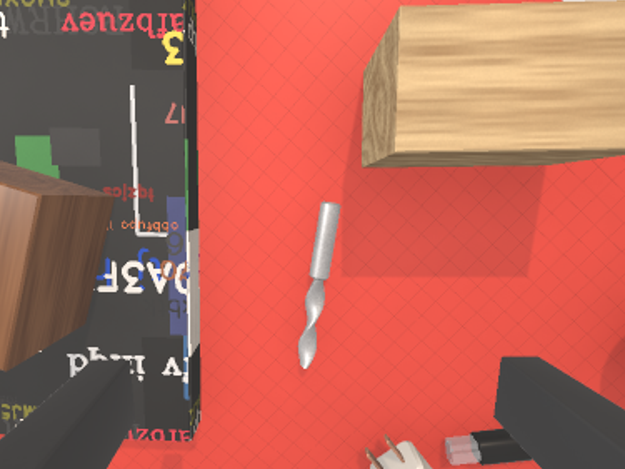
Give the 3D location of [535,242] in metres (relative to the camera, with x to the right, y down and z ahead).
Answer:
(0.115, 0.005, 0.197)

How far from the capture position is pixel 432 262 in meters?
0.194

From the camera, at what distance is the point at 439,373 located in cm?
20.1

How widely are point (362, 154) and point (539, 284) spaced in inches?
4.57

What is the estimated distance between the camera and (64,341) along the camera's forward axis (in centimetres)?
16.7

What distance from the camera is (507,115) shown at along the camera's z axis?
0.420 feet

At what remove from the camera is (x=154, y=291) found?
16.7 centimetres

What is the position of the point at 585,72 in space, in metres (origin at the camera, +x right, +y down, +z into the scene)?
(0.088, -0.052, 0.128)

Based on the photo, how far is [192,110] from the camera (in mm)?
171

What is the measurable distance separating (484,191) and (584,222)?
54 millimetres

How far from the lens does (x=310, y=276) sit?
0.603ft

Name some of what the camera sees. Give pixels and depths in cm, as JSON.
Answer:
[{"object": "block", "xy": [525, 82], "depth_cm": 12.7}, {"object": "book", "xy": [57, 107], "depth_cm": 15.7}, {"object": "plug", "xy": [484, 448], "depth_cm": 19.3}]

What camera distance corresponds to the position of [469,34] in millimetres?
125

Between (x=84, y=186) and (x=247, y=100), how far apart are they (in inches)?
3.49

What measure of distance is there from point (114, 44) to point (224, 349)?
0.516 feet
